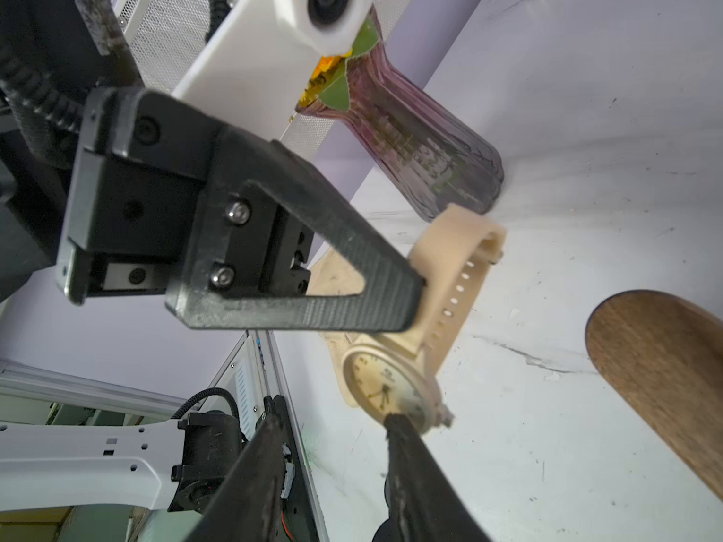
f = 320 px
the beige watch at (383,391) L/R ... Right.
